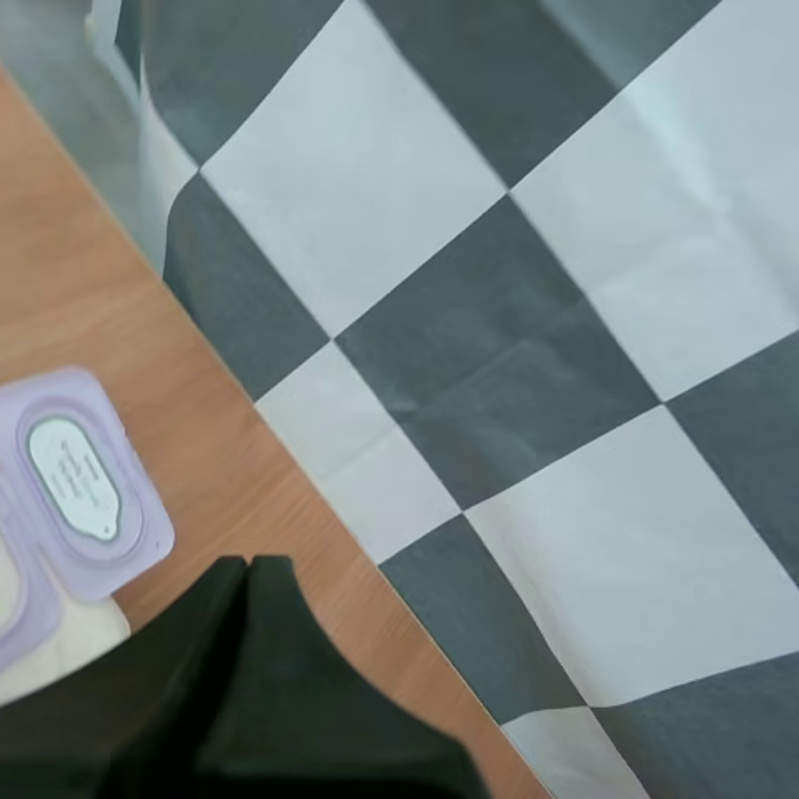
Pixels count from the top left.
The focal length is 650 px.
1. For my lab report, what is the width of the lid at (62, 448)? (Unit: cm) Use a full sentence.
The lid at (62, 448) has a width of 6.2 centimetres.
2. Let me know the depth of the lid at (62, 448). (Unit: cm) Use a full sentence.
Measured from the camera, the lid at (62, 448) is 31.6 centimetres away.
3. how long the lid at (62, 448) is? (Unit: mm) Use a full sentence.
The maximum extent of the lid at (62, 448) is roughly 110 millimetres.
